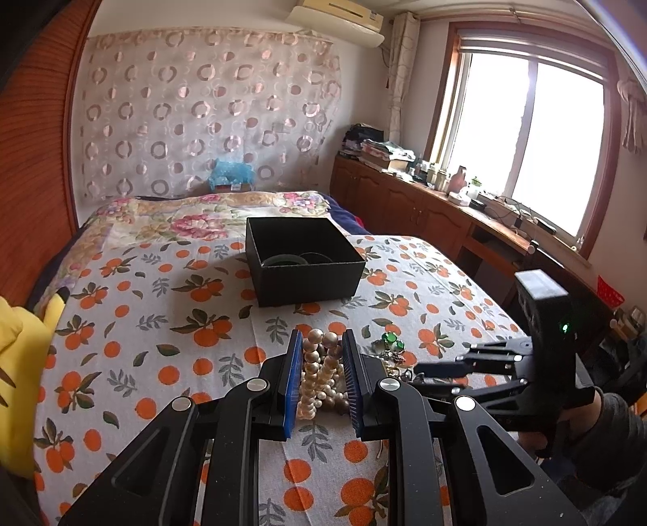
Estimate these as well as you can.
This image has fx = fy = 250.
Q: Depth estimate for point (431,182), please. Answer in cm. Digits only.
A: 171.1
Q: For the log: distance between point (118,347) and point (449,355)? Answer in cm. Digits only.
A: 38.0
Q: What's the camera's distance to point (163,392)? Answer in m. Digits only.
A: 0.167
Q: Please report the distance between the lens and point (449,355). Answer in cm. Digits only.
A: 27.2
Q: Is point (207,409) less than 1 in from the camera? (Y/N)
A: N.
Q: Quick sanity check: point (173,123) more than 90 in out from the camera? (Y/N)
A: N.
